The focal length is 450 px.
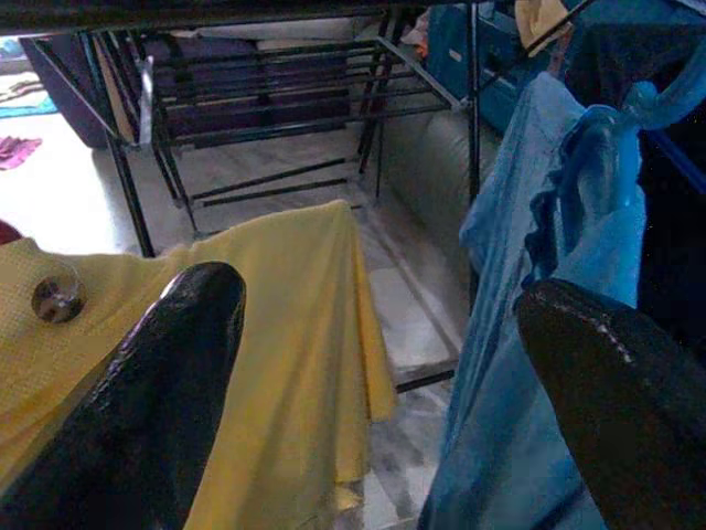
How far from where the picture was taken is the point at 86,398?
62 mm

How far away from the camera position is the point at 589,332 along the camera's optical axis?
0.257ft

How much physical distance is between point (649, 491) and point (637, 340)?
0.86 inches

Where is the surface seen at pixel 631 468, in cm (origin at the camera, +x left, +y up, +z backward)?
(-4.1, -3.1, -6.9)

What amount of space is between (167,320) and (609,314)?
0.075 metres

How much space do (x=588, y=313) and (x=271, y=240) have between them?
199 mm

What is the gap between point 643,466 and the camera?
0.066 meters

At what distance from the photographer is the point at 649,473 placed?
0.065 meters

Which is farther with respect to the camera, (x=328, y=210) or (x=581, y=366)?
(x=328, y=210)

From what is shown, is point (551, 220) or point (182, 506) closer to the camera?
point (182, 506)

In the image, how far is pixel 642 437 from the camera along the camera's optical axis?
6.6 centimetres

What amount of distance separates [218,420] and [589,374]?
70 mm

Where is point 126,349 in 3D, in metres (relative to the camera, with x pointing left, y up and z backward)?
(0.036, -0.013, -0.068)

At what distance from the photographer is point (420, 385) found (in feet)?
2.911

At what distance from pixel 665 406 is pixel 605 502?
0.025 m

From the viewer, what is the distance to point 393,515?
753mm

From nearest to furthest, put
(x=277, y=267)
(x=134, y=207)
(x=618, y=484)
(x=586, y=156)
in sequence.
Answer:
(x=618, y=484) < (x=586, y=156) < (x=277, y=267) < (x=134, y=207)

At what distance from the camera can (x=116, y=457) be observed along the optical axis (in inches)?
2.20

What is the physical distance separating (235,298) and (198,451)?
0.030 metres

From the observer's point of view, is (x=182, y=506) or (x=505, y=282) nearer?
(x=182, y=506)

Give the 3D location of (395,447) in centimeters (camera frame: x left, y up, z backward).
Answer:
(-6.2, -33.9, -83.1)

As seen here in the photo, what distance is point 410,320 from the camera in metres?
1.015

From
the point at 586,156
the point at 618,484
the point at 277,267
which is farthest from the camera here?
the point at 277,267
